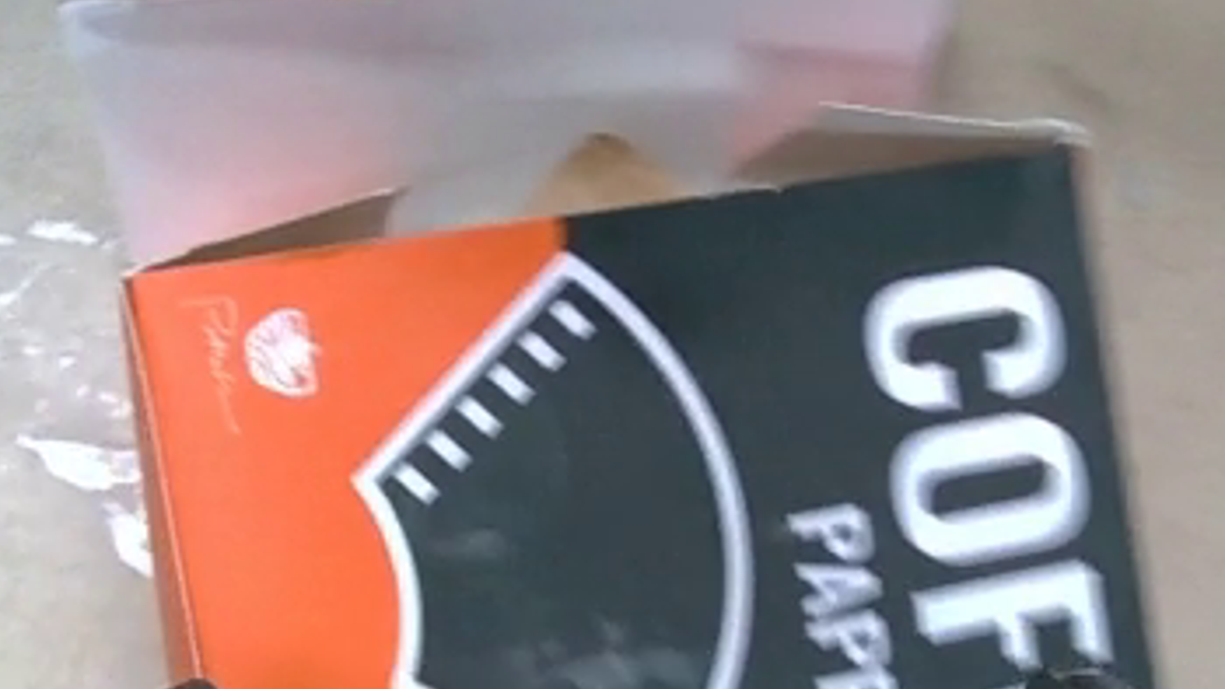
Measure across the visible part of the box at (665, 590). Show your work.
Actual size: about 13.2 cm
Opposite edges: (174, 657), (1124, 528)
Apparent size = sqrt((1124 - 174)^2 + (657 - 528)^2) = 959 px
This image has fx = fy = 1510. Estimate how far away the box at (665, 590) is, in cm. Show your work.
Depth = focal length * actual size / apparent size = 1510 * 13.2 / 959 = 20.8 cm
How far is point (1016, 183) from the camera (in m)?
0.22
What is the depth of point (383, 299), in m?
0.19
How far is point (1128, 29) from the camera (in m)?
0.28
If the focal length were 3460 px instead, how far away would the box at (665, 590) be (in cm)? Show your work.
Depth = focal length * actual size / apparent size = 3460 * 13.2 / 959 = 47.6 cm
